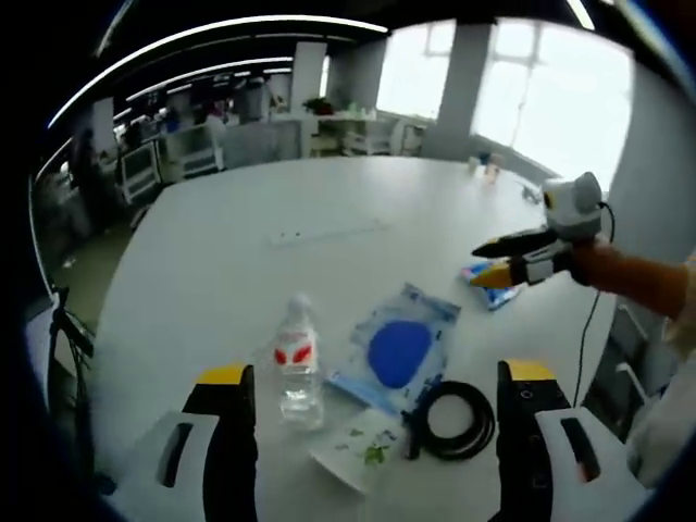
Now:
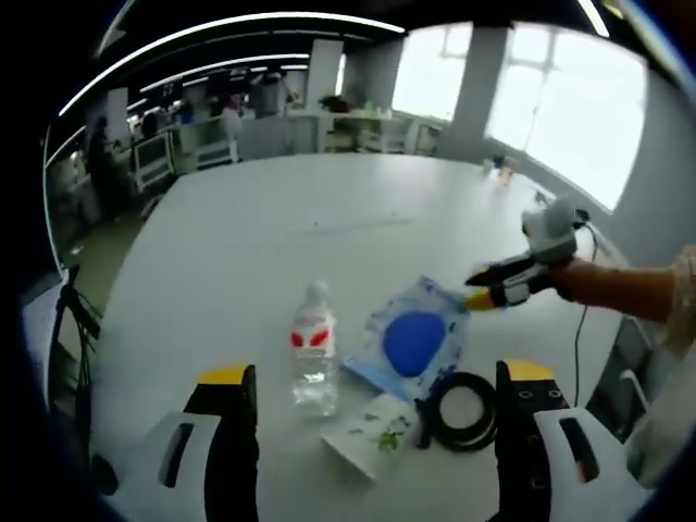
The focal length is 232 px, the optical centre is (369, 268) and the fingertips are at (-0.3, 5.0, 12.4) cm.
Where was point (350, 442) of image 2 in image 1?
[337, 457]
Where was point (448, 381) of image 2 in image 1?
[435, 390]
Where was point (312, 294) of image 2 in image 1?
[294, 308]
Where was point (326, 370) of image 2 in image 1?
[310, 386]
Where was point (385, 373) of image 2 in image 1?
[371, 386]
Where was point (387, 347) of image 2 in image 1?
[372, 359]
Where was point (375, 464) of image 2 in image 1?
[363, 478]
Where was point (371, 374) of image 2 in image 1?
[356, 388]
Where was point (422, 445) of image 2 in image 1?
[411, 456]
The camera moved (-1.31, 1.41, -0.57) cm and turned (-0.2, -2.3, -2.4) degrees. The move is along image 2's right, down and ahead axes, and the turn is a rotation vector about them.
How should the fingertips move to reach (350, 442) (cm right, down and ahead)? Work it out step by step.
Same point in image 1: (337, 457)
Lens distortion: too large to triangulate
Estimated depth ≈ 15.3 cm
Right of the camera ≈ -1.6 cm
Down from the camera ≈ 14.6 cm
Offset = (right, down, depth) - fingertips = (-1.6, 14.6, 15.3) - (-0.3, 5.0, 12.4) = (-1.3, 9.6, 2.9) cm
Between the fingers? no
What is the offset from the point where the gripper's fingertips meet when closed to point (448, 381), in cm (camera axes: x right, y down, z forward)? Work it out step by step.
Same point in image 1: (435, 390)
Lens distortion: too large to triangulate
Estimated depth ≈ 25.9 cm
Right of the camera ≈ 10.1 cm
Down from the camera ≈ 14.5 cm
Offset = (right, down, depth) - fingertips = (10.1, 14.5, 25.9) - (-0.3, 5.0, 12.4) = (10.4, 9.5, 13.5) cm
Between the fingers? no
